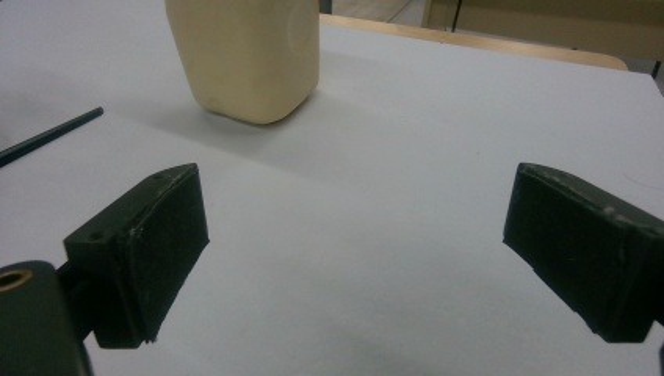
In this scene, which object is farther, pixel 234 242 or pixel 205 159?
pixel 205 159

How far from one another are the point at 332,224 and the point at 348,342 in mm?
64

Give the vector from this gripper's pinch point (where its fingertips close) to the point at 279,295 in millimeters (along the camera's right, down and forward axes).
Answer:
(-33, 43, 45)

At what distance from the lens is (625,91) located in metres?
0.30

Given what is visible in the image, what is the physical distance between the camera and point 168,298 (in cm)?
7.5

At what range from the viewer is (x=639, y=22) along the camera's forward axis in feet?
3.85

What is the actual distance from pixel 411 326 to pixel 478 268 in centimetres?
4.7

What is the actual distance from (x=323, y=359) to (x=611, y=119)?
0.28 meters

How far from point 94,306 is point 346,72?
30.1 cm

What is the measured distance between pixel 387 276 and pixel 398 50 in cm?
28.1

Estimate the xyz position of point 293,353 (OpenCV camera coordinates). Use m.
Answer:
(-0.015, 0.067, 0.138)

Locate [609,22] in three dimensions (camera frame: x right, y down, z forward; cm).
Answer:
(99.2, -58.8, 120.5)

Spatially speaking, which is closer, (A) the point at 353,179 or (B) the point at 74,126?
(A) the point at 353,179

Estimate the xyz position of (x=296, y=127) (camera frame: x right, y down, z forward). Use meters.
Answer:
(-0.026, -0.045, 0.258)

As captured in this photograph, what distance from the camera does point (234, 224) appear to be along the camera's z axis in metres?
0.19

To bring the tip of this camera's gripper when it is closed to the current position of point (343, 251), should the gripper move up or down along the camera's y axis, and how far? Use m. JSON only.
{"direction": "down", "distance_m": 0.026}

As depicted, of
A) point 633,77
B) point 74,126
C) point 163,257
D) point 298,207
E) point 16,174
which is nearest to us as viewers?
point 163,257

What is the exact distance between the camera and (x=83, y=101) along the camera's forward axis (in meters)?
0.29

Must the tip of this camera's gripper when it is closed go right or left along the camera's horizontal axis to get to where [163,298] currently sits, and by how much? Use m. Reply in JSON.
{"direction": "left", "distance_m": 0.045}

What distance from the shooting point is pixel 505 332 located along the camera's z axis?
143mm

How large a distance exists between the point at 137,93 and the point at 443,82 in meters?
0.27

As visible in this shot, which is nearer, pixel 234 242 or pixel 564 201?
pixel 564 201

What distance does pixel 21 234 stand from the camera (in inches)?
7.20

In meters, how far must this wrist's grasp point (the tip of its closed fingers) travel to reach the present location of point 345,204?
0.09

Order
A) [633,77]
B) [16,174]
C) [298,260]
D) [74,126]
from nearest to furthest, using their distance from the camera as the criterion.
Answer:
[298,260]
[16,174]
[74,126]
[633,77]

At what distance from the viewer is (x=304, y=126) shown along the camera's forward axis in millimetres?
259

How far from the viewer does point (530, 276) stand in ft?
0.53
